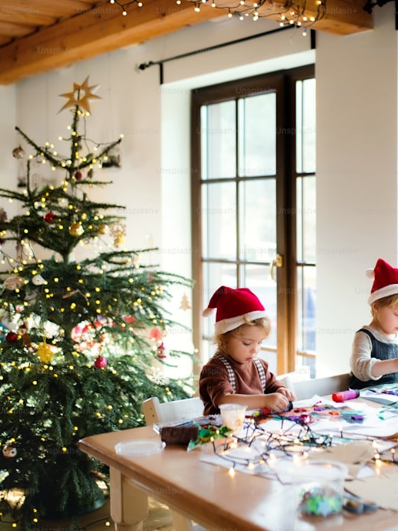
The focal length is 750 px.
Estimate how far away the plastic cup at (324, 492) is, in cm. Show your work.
Opposite edges: (320, 460), (320, 517)
True span ≈ 11.2 cm
Span in the image = 517 - 460 = 57 px
Distance = focal length · true span / span in the image = 750 · 11.2 / 57 = 147.4 cm
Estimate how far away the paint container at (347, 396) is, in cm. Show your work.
Opposite edges: (331, 398), (359, 393)
True span ≈ 8.8 cm
Span in the image = √((359 - 331)² + (398 - 393)²) = 28 px
Distance = focal length · true span / span in the image = 750 · 8.8 / 28 = 235.7 cm
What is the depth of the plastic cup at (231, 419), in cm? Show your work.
Opposite edges: (235, 403), (235, 435)
True span ≈ 8.1 cm
Span in the image = 435 - 403 = 32 px
Distance = focal length · true span / span in the image = 750 · 8.1 / 32 = 189.8 cm
